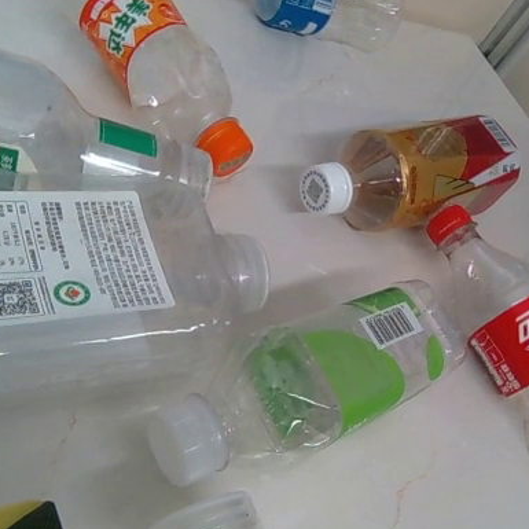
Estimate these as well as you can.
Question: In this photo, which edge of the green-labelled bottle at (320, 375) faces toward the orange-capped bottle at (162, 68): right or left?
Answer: Left.

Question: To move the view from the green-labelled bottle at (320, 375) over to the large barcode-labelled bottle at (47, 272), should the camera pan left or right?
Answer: Left.

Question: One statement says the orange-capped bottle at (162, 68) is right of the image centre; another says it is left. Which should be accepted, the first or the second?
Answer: The second.

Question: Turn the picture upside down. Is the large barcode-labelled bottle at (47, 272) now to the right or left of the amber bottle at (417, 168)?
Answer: Right.

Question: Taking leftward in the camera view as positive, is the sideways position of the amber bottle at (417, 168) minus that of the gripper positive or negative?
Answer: Negative.

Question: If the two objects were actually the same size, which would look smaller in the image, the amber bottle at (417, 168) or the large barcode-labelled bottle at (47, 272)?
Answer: The amber bottle.

